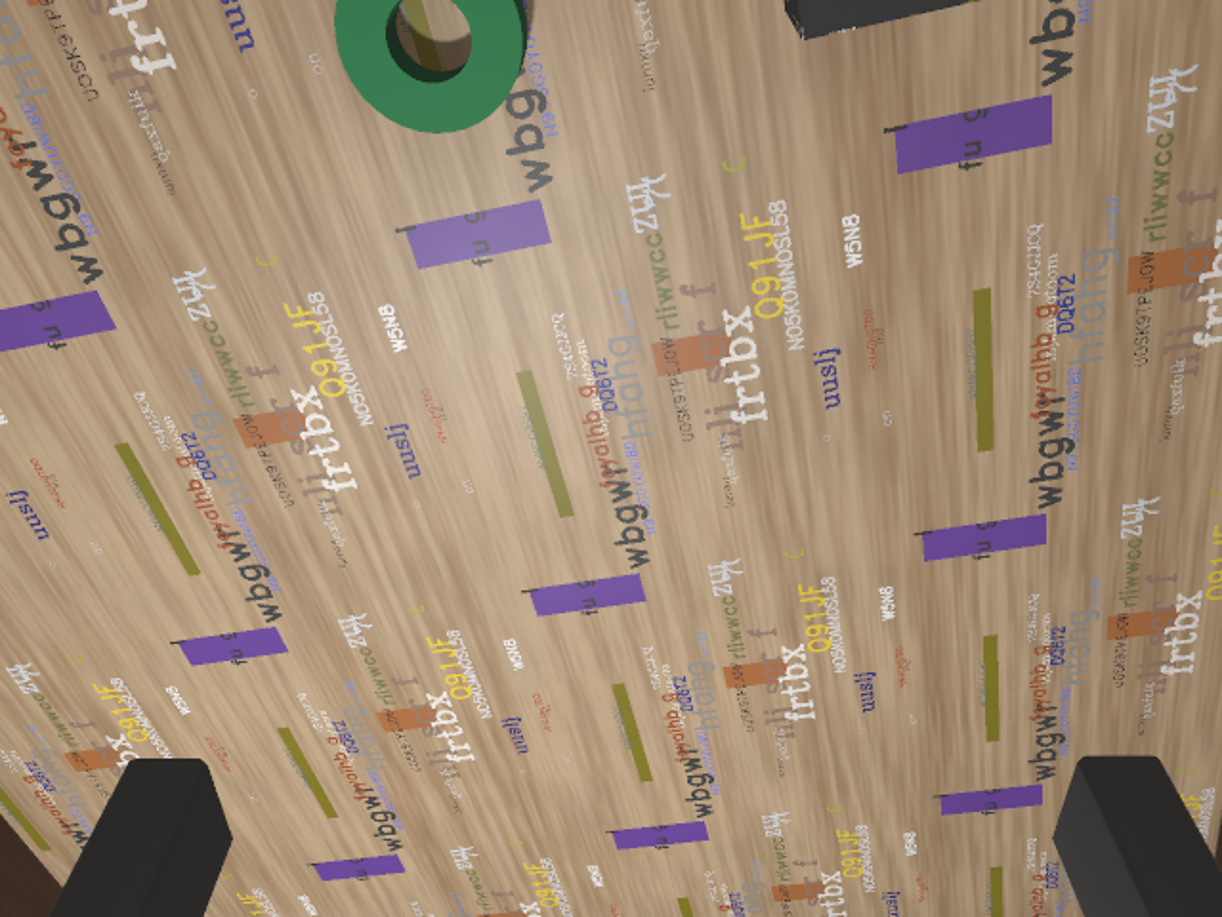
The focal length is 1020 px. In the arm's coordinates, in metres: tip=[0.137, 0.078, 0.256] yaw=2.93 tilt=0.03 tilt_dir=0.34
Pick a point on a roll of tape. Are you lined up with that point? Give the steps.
Roll of tape: pixel (422, 86)
Going straight down, the gripper lands at: (650, 75)
Gap right in the image: about -0.087 m
Gap up in the image: about 0.001 m
Image right, in the arm's axes = (cos(yaw), sin(yaw)) = (cos(2.93), sin(2.93)) = (-0.978, 0.210)
Image up, in the arm's axes = (-sin(yaw), cos(yaw)) = (-0.210, -0.978)
Move = gap right * image right + gap up * image up = -0.087 * (-0.978, 0.210) + 0.001 * (-0.210, -0.978) = (0.085, -0.019) m
Goal = tip + move = (0.137, 0.078) + (0.085, -0.019) = (0.222, 0.059) m
Length of the move = sqrt(0.085^2 + (-0.019)^2) = 0.087 m
Lined up (within 0.02 m)? 0.087 >= 0.02, so no
